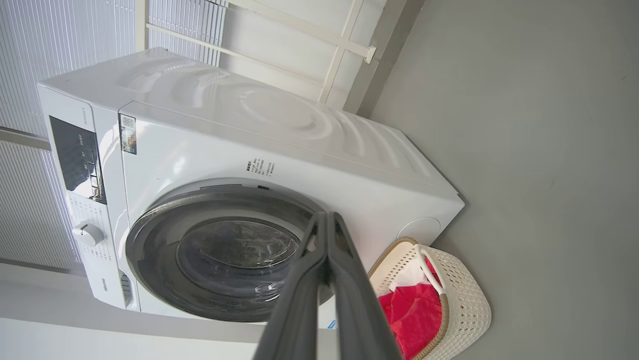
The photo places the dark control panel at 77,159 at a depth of 422 millimetres.
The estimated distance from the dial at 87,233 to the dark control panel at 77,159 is 172 millimetres.
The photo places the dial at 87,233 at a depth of 494 millimetres.
